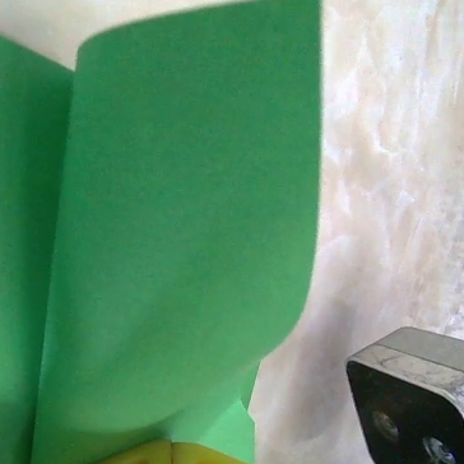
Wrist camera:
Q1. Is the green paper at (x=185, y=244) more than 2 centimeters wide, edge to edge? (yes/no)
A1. yes

